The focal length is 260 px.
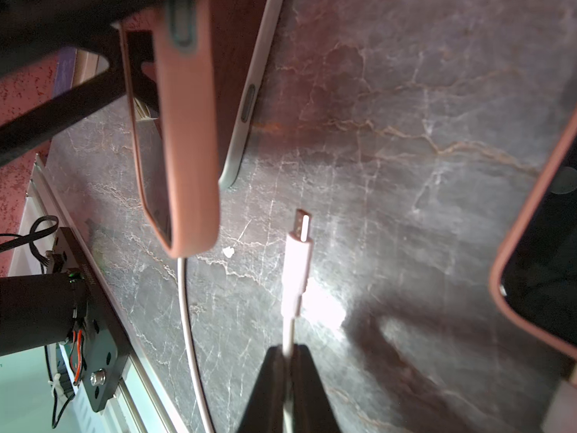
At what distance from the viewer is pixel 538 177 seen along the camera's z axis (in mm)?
88

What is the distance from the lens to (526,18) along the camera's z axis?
0.092 meters

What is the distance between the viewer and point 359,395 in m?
0.114

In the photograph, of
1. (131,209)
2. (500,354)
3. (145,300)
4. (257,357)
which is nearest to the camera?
(500,354)

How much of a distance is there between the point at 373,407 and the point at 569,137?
11.2 centimetres

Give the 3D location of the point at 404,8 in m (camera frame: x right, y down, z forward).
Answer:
(0.050, -0.084, 0.113)

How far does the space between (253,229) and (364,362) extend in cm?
8.4

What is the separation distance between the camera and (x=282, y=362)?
0.277ft

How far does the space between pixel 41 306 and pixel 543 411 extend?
13.13 inches

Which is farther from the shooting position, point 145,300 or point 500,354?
point 145,300

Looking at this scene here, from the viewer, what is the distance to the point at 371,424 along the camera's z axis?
4.35 inches

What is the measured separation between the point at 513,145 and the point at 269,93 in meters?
0.119

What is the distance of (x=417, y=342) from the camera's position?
4.08 inches

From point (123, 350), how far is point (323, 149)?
0.221 metres

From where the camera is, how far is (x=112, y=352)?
21.5 cm

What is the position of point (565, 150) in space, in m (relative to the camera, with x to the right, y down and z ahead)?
(0.082, -0.018, 0.079)

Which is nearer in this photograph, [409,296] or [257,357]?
[409,296]

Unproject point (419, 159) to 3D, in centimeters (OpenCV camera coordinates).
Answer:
(5.3, -2.2, 10.6)

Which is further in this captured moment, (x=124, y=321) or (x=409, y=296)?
(x=124, y=321)

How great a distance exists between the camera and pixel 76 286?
0.253 metres

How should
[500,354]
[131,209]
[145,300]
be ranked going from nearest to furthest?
[500,354] → [145,300] → [131,209]

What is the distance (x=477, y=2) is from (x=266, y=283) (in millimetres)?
146

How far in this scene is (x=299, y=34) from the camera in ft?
0.477
